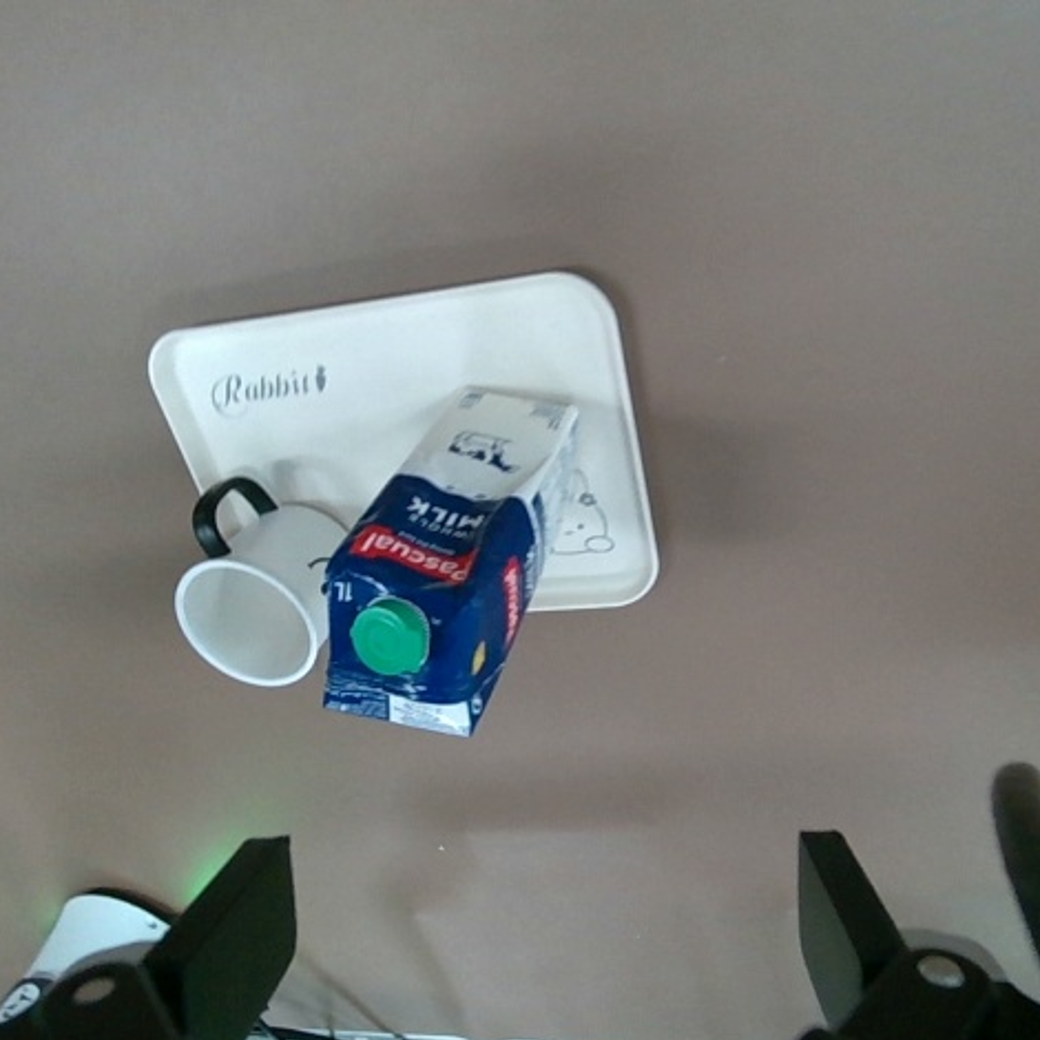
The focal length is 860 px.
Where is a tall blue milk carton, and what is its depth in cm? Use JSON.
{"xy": [432, 576], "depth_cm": 36.5}
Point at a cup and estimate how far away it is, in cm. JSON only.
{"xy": [251, 607], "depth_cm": 57.5}
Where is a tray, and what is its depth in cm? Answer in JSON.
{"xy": [310, 403], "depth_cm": 54.8}
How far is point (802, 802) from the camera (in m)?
0.655
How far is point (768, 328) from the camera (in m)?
0.475
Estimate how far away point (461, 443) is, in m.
0.455
